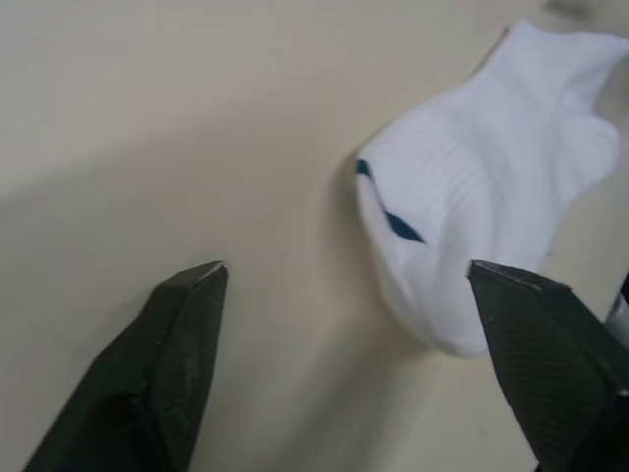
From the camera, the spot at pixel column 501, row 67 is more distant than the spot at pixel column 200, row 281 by twelve centimetres.
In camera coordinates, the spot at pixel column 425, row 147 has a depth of fourteen centimetres.
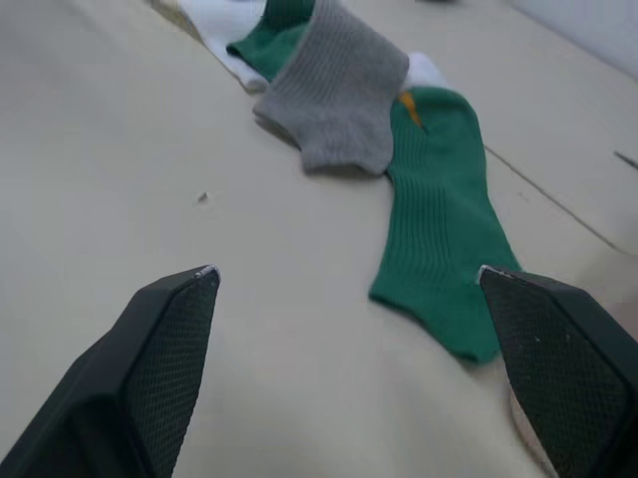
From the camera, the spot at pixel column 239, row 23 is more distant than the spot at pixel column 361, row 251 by nine centimetres.
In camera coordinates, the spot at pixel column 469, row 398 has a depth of seventeen centimetres.
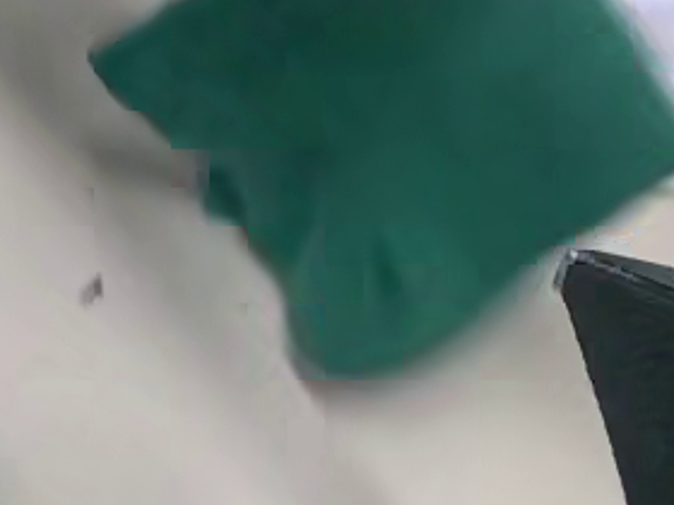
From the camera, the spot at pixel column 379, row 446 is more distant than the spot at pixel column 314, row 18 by four centimetres.
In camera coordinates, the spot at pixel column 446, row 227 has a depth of nineteen centimetres.
